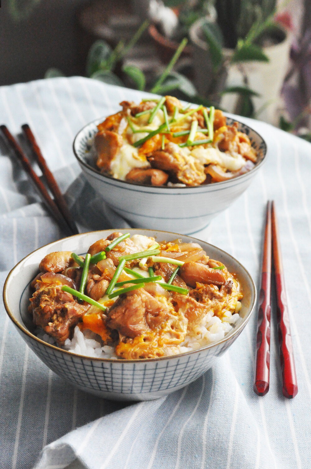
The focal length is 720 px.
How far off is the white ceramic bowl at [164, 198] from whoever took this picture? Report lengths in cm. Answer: 55.2cm
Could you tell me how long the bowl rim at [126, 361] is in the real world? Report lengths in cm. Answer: 14.3cm
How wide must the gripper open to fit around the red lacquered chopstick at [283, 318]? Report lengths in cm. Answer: 0.8cm
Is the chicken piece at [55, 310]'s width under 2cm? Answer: No
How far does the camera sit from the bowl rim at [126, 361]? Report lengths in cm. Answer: 38.3cm
